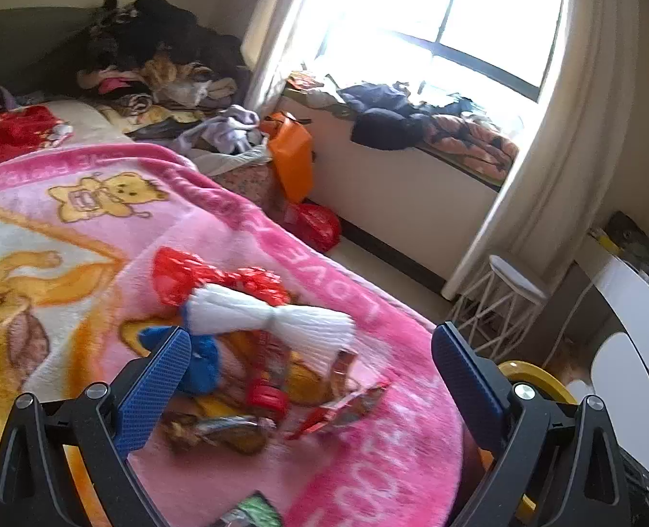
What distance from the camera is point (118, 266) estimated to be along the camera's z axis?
278 mm

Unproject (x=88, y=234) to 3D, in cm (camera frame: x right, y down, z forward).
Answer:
(-30.7, -3.4, 29.7)

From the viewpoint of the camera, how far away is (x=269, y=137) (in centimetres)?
144.7

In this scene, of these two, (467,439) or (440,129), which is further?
(440,129)

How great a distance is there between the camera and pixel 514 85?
148.7 cm

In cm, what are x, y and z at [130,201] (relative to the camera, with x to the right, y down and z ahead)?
(-31.4, -9.8, 40.0)

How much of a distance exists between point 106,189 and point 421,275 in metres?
1.506

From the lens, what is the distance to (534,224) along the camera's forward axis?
1109mm

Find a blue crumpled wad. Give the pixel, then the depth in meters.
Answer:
(204, 362), 0.207 meters

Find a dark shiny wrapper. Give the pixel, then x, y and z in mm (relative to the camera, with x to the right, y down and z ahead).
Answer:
(221, 431), at (-69, 116, 171)

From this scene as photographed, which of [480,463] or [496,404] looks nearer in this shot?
[496,404]

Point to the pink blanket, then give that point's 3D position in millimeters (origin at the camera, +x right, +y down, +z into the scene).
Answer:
(65, 231), at (-340, -38, 279)

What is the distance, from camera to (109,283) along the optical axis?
253 millimetres

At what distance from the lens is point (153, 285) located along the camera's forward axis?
260 mm

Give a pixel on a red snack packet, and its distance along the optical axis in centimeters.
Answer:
(346, 413), 21.4 centimeters

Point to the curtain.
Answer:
(562,111)

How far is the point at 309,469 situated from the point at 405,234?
4.858 ft

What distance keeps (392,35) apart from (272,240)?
89.73 inches

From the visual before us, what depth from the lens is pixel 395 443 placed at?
23.3 cm

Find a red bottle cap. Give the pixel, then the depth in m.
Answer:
(266, 400), 0.206 m

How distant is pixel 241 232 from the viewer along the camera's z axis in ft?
1.308

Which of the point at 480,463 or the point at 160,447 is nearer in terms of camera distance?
the point at 160,447

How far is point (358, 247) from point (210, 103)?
3.954 ft
